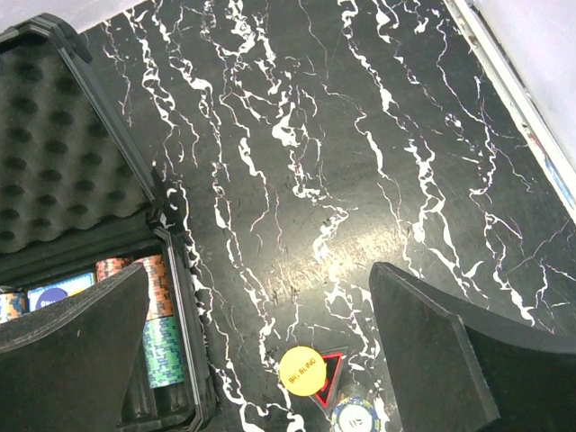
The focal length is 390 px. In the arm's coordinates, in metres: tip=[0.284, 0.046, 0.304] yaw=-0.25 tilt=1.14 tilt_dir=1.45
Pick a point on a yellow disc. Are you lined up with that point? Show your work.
Yellow disc: pixel (302, 364)
Spot straight below the gripper: (323, 301)
Gap right in the image ≈ -0.023 m
Gap up in the image ≈ -0.065 m
Image right, in the arm's axes = (cos(yaw), sin(yaw)) = (cos(-0.25), sin(-0.25)) = (0.969, -0.247)
Image up, in the arm's axes = (-sin(yaw), cos(yaw)) = (0.247, 0.969)
Move = gap right × image right + gap up × image up = -0.023 × (0.969, -0.247) + (-0.065) × (0.247, 0.969) = (-0.038, -0.057) m
New position = tip + move = (0.284, 0.046) + (-0.038, -0.057) = (0.246, -0.011) m
Length of the move = √((-0.038)² + (-0.057)²) = 0.069 m
Lined up (within 0.02 m)? 0.069 ≥ 0.02, so no
